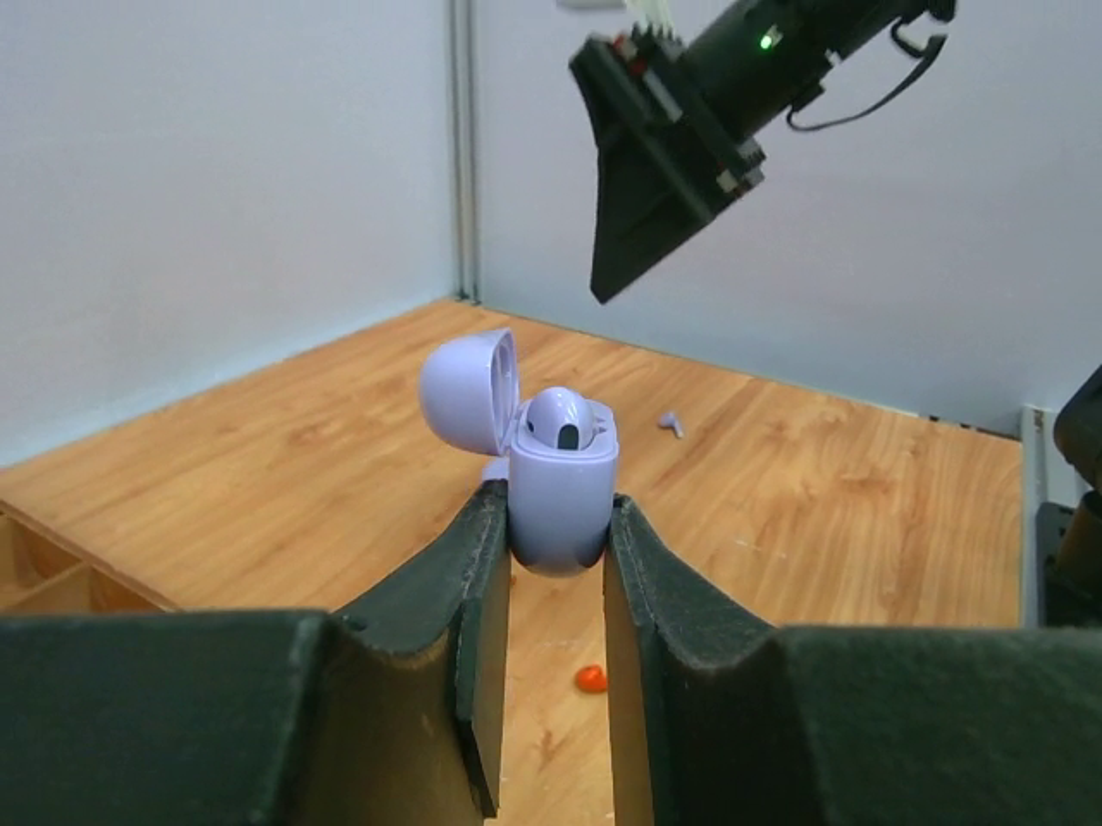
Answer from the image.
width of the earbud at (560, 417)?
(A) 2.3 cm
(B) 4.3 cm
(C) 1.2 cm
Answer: (C) 1.2 cm
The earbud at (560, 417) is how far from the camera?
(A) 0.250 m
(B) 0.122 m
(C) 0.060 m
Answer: (B) 0.122 m
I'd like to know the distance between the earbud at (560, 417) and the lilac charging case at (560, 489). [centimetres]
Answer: 1.3 cm.
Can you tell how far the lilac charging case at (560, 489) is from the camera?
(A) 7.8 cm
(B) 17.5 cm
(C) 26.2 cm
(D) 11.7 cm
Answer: (D) 11.7 cm
